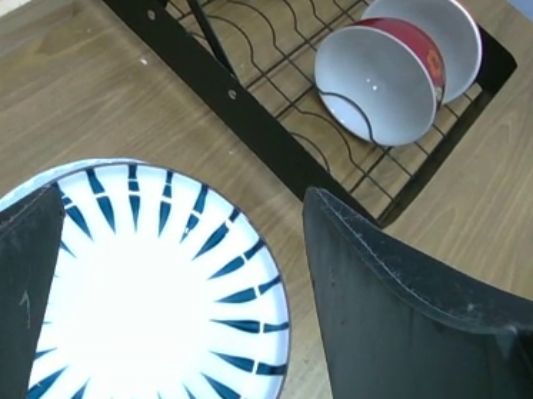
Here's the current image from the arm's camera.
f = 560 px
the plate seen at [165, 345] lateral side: left
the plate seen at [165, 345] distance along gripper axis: 4 centimetres
